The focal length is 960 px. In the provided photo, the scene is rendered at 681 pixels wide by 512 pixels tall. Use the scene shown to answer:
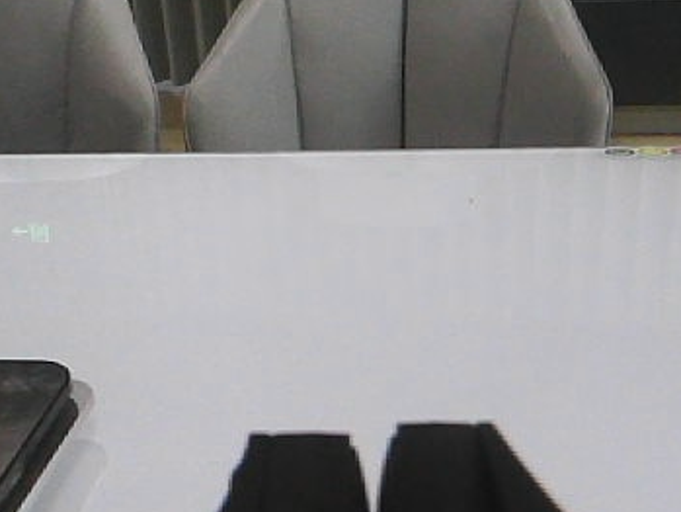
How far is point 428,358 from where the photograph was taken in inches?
21.19

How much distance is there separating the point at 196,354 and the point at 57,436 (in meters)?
0.130

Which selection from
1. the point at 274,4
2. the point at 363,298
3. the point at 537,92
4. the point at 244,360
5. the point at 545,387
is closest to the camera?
the point at 545,387

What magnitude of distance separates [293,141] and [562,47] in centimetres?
33.6

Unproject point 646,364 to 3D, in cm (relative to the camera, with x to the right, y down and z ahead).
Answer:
(16.7, 5.9, 52.4)

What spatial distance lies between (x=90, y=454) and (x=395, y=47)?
2.665 feet

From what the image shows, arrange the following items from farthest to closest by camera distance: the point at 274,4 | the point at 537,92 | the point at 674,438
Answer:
the point at 274,4
the point at 537,92
the point at 674,438

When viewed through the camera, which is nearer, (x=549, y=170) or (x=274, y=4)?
(x=549, y=170)

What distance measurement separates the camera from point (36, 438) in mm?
417

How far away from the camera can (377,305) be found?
23.68 inches

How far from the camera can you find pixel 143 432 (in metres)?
0.481

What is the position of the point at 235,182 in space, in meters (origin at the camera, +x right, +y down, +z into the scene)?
(-0.091, -0.063, 0.828)

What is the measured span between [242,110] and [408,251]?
51.1 centimetres

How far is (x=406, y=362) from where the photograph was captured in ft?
1.754

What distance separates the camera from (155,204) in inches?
30.92

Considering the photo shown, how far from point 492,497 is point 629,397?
418mm

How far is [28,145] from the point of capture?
120.8 cm

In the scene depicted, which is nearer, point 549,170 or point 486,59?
point 549,170

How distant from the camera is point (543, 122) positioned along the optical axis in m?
1.064

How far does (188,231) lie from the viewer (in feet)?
2.390

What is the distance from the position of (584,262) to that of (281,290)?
204 millimetres

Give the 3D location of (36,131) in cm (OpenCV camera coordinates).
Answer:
(-37.8, -15.4, 119.8)

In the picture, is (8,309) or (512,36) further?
(512,36)
